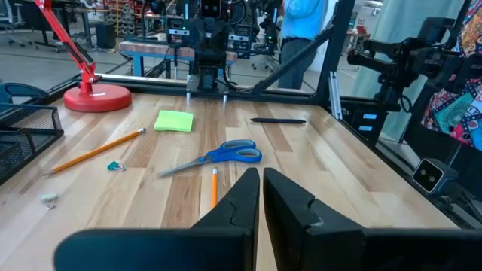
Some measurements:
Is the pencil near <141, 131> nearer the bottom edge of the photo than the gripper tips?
Nope.

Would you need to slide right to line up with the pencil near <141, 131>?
Nope.

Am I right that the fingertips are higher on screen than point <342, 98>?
Nope.

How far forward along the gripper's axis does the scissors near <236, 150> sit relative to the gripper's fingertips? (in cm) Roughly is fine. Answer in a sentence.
Looking down the gripper's axis, the fingertips are behind the scissors near <236, 150> by 32 cm.

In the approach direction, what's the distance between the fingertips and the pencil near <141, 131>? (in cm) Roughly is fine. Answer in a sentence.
Looking down the gripper's axis, the fingertips are behind the pencil near <141, 131> by 37 cm.

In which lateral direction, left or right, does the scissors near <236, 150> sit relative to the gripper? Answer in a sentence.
To bring the tool in line with the scissors near <236, 150>, nudge it left.

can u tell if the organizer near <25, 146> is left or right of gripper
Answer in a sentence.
With the gripper as reference, the organizer near <25, 146> sits to the left.

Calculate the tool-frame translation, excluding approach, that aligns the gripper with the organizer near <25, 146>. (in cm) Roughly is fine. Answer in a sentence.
The alignment correction needed for the organizer near <25, 146> in the tool frame is 34 cm to the left and 8 cm down.

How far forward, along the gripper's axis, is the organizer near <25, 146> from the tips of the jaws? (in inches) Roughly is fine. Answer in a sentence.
The forward distance from the fingertips along the gripper's axis to the organizer near <25, 146> is 9 in.

